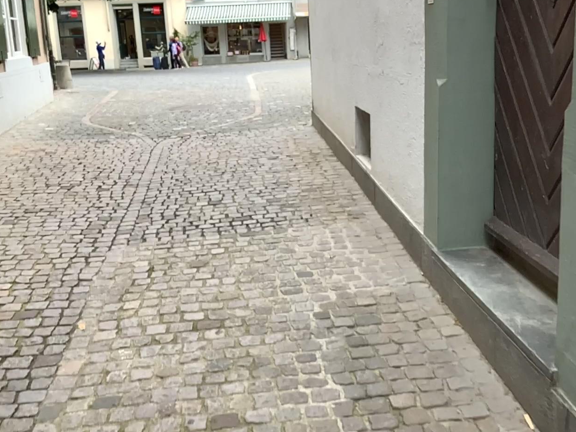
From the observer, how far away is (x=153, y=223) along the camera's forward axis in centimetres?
488

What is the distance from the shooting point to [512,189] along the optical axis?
3243 millimetres

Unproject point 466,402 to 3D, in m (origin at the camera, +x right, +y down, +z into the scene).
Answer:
(0.62, 0.64, 2.56)

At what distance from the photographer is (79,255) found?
4.35 meters

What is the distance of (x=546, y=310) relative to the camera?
261 cm

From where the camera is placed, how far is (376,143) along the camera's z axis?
484cm

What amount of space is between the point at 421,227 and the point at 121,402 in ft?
5.55

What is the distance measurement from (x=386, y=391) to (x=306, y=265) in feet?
4.47

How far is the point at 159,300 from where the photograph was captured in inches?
142

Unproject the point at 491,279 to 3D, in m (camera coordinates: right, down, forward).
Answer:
(0.83, 0.26, 3.03)

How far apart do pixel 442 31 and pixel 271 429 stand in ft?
6.23

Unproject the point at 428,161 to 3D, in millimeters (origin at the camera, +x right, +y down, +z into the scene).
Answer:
(657, -256, 3469)

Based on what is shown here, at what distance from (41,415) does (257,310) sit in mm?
1086

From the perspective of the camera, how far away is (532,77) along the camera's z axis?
2.92 meters

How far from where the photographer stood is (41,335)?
3313 millimetres

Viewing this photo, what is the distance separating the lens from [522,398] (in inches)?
97.7
